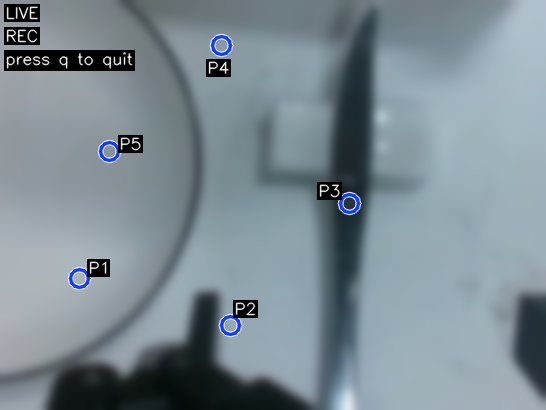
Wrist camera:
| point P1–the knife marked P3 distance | 12.3 cm. |
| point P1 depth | 29.3 cm. |
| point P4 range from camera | 30.5 cm. |
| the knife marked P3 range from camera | 29.5 cm. |
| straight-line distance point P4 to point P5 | 7.1 cm. |
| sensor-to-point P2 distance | 29.7 cm. |
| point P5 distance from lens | 29.8 cm. |
